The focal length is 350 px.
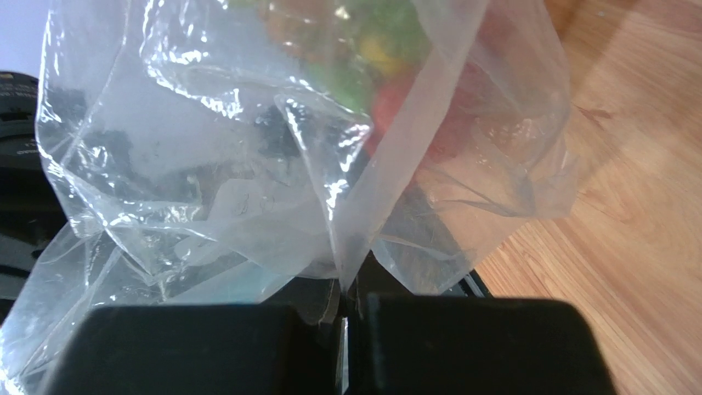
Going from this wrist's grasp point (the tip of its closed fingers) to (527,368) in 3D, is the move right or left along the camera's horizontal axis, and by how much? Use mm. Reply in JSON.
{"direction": "right", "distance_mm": 16}

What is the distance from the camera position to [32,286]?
0.183m

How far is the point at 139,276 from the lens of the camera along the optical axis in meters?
0.194

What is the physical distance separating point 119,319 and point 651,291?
0.287 metres

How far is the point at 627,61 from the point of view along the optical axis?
0.203 metres

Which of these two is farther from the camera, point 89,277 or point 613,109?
point 613,109

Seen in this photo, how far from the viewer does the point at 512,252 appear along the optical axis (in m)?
0.322

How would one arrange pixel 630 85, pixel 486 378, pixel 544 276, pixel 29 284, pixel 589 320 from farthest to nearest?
pixel 544 276 > pixel 589 320 > pixel 630 85 > pixel 29 284 > pixel 486 378

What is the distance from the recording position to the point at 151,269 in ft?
0.641

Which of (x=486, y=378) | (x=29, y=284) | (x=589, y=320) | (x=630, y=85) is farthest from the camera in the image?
(x=589, y=320)

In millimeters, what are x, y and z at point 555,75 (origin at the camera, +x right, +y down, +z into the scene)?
(146, -84, 244)

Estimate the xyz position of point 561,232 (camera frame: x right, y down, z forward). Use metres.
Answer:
(0.165, 0.028, 0.269)

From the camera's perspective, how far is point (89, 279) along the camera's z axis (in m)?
0.183

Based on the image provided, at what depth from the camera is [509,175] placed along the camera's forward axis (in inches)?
11.04

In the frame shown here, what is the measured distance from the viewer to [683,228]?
197mm

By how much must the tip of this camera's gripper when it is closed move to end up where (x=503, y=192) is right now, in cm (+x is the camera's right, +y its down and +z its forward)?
(12.7, -2.0, 13.5)

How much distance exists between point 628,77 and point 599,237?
0.106m

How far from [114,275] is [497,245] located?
293 millimetres

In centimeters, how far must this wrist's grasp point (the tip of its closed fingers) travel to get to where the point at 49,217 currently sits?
16.1

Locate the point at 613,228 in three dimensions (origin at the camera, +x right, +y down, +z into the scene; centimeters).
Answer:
(17.7, 2.1, 23.2)

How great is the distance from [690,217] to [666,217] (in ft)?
0.036

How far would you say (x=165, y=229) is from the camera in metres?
0.198

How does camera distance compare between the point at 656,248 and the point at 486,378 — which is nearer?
the point at 486,378

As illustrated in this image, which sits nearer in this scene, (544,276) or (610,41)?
(610,41)

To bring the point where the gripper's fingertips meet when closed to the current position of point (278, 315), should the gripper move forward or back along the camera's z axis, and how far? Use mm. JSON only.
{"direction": "back", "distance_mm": 113}

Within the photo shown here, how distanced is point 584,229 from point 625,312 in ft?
0.195

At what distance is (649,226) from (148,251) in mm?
295
